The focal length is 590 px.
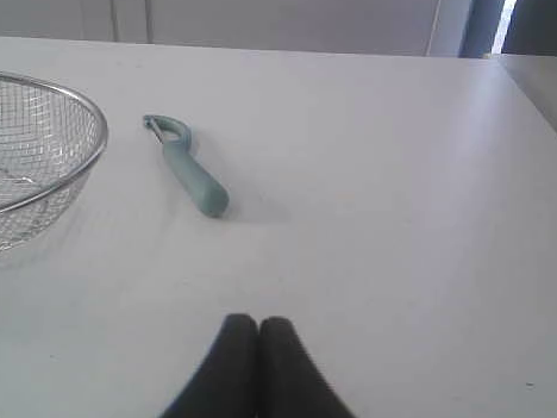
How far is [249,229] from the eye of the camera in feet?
1.363

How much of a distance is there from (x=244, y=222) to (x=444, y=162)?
18.3cm

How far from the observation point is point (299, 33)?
1.042 meters

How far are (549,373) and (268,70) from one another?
0.443m

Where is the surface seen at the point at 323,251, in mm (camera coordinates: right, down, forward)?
(30, 29, 395)

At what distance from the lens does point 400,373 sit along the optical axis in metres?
0.313

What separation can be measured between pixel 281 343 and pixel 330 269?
279 mm

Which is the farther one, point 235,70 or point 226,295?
point 235,70

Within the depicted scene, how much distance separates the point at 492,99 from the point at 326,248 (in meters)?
0.302

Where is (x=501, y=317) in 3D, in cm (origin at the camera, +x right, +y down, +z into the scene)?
(12.9, 6.3, 34.9)

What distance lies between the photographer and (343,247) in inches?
15.73

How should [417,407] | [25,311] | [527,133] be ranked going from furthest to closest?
[527,133], [25,311], [417,407]

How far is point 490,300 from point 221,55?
456mm

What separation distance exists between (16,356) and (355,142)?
32.5 cm

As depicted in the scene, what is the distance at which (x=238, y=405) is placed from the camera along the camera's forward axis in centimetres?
8.3

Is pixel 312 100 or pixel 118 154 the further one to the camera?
pixel 312 100

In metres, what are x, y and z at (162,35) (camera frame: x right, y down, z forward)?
(-0.205, -0.307, 1.029)

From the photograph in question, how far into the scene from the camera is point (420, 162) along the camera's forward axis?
1.622 ft

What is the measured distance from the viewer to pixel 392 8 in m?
1.034

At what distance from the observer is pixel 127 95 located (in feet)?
1.960

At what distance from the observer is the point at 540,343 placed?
0.332 metres

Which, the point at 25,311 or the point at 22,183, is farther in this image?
the point at 22,183

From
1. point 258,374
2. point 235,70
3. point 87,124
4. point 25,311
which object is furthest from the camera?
point 235,70
